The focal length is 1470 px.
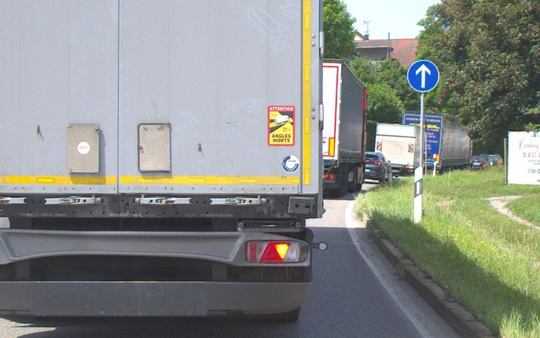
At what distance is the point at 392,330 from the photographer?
11.8 meters

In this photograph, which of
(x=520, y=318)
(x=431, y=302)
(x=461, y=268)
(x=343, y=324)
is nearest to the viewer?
(x=520, y=318)

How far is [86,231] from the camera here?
11.5 meters

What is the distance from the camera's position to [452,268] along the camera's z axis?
607 inches

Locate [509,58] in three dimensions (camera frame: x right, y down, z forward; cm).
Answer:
(853, -393, 5270)

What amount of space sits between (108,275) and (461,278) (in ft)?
16.4

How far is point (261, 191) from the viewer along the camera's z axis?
30.1ft

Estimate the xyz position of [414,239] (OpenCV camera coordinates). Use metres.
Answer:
(1.88, 0.91, 19.11)

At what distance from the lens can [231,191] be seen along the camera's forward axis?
9.20 m

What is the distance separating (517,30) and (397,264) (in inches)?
1415

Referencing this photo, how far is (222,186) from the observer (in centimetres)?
913

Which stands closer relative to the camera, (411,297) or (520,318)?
(520,318)

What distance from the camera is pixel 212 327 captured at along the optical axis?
11.7 meters

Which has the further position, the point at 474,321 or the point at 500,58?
the point at 500,58

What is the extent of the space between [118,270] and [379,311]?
351 cm

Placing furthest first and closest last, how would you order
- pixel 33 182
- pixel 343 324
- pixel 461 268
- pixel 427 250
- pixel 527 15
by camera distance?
1. pixel 527 15
2. pixel 427 250
3. pixel 461 268
4. pixel 343 324
5. pixel 33 182

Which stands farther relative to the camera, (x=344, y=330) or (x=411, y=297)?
(x=411, y=297)

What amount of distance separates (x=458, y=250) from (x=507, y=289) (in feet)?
14.0

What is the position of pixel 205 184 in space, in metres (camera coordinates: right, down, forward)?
(-0.40, 0.09, 9.11)

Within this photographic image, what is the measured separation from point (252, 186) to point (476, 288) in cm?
407

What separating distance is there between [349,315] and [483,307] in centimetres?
151

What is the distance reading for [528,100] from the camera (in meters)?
52.2

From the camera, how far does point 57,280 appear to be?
9.78 m
